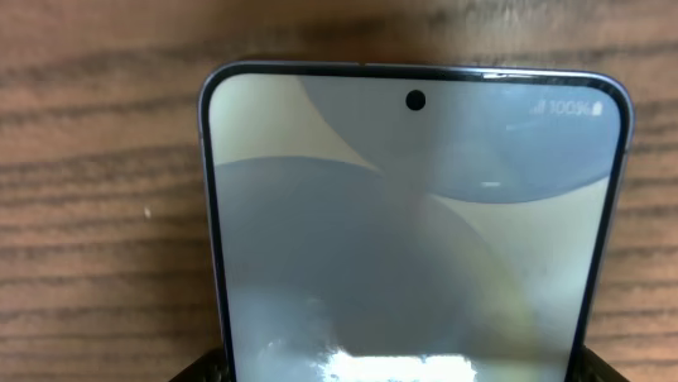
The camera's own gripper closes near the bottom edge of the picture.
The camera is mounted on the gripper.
Query: How far left/right, up/down and in/out from the fingertips is the phone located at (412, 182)? A rough figure will do. Don't use digits.
Result: One centimetre right, then five centimetres up, then zero centimetres back.
